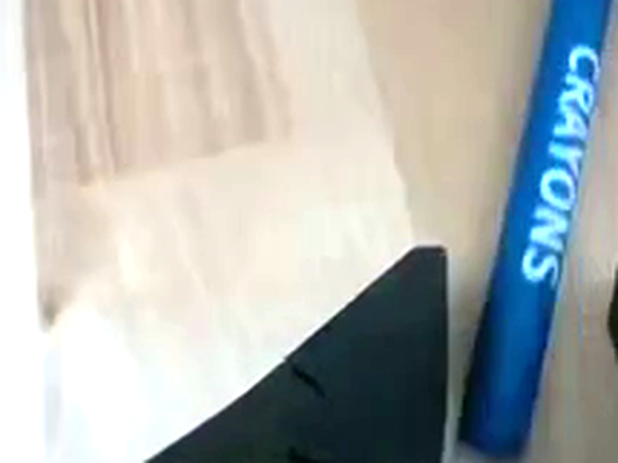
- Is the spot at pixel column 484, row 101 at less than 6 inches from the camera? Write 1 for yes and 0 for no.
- 1
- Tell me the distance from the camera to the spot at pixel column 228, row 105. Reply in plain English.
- Approximately 5.0 inches.
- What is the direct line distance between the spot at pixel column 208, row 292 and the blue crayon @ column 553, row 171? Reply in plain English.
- Roughly 1.8 inches in a straight line.
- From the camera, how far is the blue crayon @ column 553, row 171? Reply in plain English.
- Approximately 4.4 inches.
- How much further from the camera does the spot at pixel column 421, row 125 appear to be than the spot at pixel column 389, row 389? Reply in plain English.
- That's about 1.9 inches.
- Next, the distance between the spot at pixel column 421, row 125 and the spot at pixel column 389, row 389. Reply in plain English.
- That's roughly 2.2 inches.
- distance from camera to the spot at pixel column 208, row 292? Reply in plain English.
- Estimated at 4.7 inches.
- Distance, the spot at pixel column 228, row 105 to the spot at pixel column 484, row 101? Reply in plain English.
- It's about 1.4 inches.
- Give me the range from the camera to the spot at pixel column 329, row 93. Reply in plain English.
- Close to 4.9 inches.
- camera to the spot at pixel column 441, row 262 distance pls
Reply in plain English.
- Somewhere near 3.9 inches.
